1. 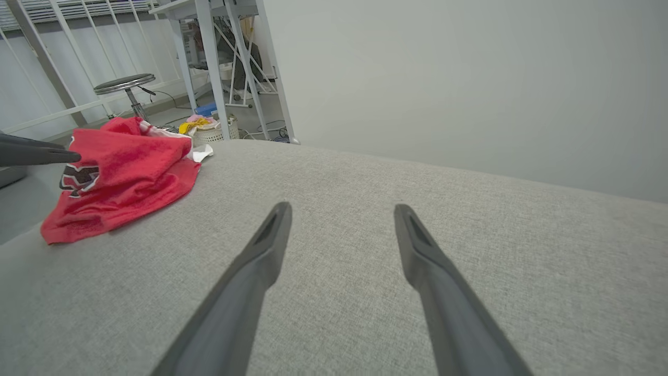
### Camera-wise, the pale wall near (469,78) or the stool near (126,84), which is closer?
the pale wall

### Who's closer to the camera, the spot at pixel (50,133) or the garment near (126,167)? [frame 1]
the garment near (126,167)

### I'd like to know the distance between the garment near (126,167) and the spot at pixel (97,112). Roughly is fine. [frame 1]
288 cm

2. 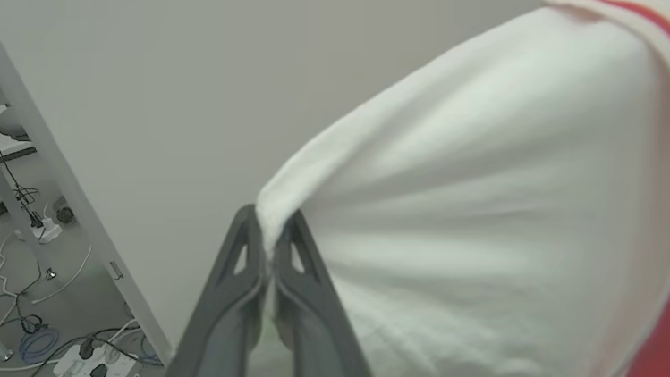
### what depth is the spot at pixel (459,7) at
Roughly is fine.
54 cm

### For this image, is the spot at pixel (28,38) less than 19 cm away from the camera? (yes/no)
no

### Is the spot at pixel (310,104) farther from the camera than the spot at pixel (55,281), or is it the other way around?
the spot at pixel (55,281)

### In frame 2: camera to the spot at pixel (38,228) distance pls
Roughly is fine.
168 cm

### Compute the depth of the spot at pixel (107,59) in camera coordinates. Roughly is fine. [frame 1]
224 cm

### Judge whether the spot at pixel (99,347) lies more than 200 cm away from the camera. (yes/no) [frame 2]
no

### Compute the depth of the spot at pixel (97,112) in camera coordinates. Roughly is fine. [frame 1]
231 cm

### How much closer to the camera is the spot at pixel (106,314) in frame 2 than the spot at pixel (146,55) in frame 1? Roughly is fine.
130 cm

